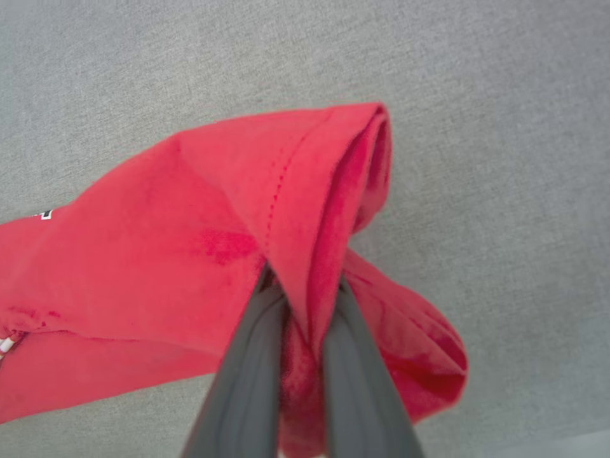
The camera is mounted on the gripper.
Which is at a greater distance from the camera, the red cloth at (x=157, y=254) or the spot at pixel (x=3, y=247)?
the spot at pixel (x=3, y=247)
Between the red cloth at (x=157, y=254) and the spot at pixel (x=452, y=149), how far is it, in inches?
roughly 7.1 in
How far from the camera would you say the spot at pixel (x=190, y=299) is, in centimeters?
roughly 18.0 cm
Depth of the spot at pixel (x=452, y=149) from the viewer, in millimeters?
roughly 172 mm
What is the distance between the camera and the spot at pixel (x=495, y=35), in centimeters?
roughly 17.1 cm
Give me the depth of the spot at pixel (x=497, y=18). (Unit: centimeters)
roughly 17.2 cm
